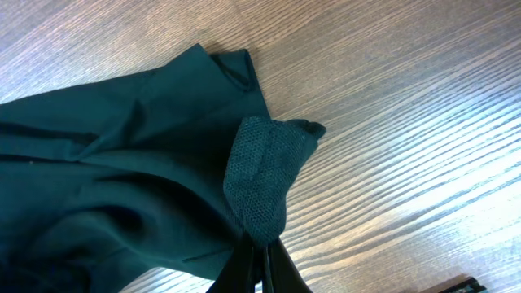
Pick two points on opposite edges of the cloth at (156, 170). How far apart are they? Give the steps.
Real size ≈ 23.2 cm
Edge pixels: (143, 72), (170, 267)
Apparent size = √((170 - 143)² + (267 - 72)²) = 197 px
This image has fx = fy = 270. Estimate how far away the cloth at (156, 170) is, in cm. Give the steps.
Distance = focal length · real size / apparent size = 270 · 23.2 / 197 = 31.8 cm
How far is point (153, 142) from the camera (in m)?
0.31
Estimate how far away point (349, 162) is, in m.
0.30
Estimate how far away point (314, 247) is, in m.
0.31
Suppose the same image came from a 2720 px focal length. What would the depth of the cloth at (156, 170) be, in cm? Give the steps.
Distance = focal length · real size / apparent size = 2720 · 23.2 / 197 = 320.3 cm
